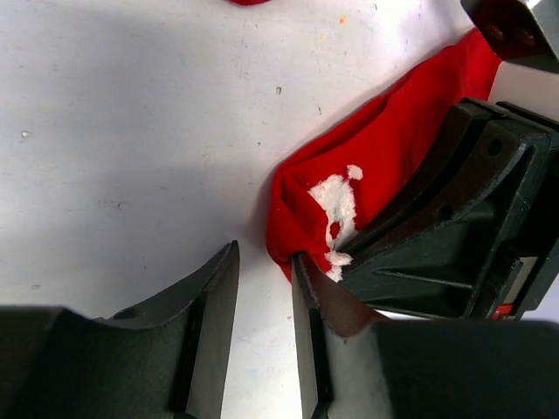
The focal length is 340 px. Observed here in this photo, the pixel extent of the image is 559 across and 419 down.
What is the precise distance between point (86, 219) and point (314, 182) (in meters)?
0.094

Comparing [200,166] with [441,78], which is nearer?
[200,166]

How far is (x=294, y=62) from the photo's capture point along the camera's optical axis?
139 millimetres

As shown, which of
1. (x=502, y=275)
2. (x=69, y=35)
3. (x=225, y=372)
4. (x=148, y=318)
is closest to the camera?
(x=148, y=318)

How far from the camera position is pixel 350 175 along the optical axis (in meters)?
0.167

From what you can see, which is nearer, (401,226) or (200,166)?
(200,166)

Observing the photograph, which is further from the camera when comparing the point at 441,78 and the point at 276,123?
the point at 441,78

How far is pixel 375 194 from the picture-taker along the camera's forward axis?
0.581 ft

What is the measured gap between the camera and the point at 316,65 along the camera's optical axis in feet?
0.481

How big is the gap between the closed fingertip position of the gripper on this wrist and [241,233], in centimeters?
1.4

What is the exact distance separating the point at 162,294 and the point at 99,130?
0.055 meters

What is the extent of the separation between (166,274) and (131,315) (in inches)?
2.64

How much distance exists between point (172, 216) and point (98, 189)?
0.093ft

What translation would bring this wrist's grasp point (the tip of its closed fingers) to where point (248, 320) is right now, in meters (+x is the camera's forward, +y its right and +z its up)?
(0.029, -0.010, -0.039)

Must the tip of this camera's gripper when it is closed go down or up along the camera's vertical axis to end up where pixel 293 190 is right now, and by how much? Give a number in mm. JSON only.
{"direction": "up", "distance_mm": 27}

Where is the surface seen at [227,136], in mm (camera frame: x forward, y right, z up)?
(132, -20, 29)

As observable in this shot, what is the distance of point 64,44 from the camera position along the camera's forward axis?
9.2 centimetres

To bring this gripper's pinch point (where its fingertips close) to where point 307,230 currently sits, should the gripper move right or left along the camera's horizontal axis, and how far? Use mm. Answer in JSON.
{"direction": "right", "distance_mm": 19}

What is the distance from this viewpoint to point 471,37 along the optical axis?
0.201 m

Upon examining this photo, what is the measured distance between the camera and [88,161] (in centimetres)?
10.5

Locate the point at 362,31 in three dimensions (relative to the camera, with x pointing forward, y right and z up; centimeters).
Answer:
(15.6, 3.9, 8.3)

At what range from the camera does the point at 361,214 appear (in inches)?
7.01

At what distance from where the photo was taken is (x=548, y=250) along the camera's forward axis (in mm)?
143

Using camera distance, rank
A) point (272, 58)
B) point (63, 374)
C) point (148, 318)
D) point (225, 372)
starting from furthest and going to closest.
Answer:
point (272, 58) > point (225, 372) > point (148, 318) > point (63, 374)

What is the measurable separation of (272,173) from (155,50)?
0.068m

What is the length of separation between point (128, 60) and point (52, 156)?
0.036 m

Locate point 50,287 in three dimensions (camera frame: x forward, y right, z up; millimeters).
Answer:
(112, -75, -25)
